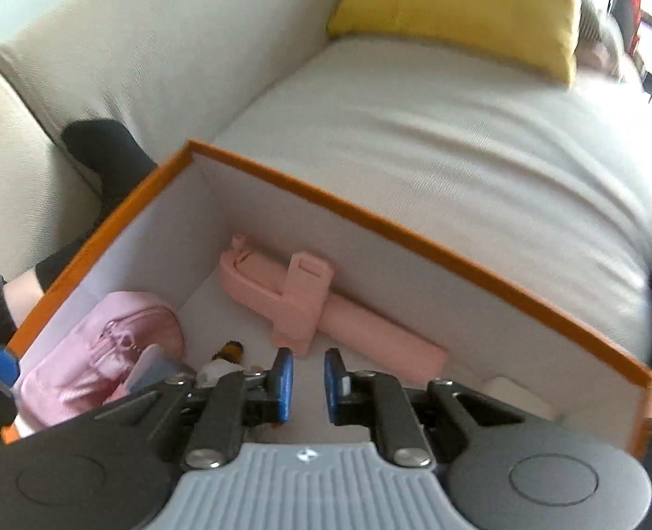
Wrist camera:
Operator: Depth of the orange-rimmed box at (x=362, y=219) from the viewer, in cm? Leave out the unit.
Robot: 16.2
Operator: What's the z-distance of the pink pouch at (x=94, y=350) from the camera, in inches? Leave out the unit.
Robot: 6.8
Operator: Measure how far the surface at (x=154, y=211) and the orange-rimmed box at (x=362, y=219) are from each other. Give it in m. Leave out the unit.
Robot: 0.136
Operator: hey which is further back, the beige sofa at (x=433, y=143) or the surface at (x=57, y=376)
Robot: beige sofa at (x=433, y=143)
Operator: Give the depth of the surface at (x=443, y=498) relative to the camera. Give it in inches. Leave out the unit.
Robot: 1.7
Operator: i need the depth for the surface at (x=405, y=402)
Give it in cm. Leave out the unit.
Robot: 7.8
